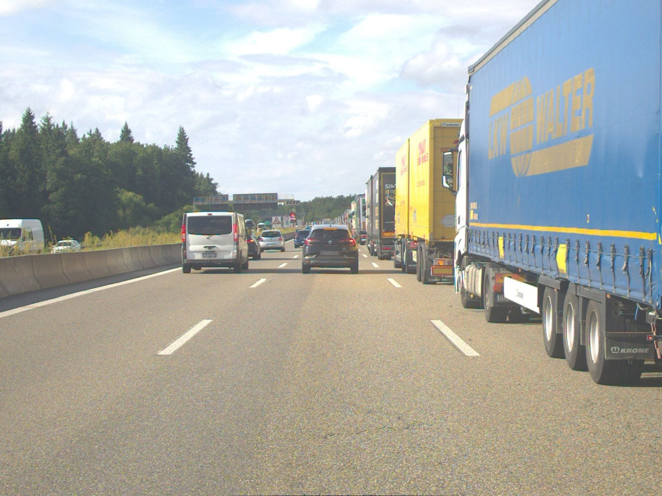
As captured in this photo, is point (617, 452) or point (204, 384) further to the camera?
point (204, 384)

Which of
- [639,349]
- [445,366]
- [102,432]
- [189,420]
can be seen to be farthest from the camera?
[445,366]

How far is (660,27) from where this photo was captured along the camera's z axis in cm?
1054

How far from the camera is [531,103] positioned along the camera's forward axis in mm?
18242

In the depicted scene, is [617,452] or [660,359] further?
[660,359]

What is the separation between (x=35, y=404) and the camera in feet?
40.0

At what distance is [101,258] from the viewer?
4050cm

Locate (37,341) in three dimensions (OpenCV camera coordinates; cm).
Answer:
(-386, 122, 1872)

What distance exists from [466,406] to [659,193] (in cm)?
257

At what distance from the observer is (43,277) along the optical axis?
32.6 meters

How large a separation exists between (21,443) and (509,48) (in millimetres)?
12070

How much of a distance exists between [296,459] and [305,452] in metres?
0.42

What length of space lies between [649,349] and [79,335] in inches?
371

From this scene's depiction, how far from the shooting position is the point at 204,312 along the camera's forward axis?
24.5m

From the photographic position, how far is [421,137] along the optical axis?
138ft

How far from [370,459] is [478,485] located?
42.2 inches

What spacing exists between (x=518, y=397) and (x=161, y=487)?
508 centimetres

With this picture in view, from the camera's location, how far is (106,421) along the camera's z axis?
11.0 meters

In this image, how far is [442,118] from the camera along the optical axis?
1304 inches

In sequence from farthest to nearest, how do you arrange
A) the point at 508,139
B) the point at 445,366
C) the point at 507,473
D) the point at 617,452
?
the point at 508,139, the point at 445,366, the point at 617,452, the point at 507,473

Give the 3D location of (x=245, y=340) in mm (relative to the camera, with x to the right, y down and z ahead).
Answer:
(-1132, 1221, 18872)

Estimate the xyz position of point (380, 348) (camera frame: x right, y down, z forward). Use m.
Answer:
(0.60, 1.24, 17.51)

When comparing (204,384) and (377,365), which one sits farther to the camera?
(377,365)
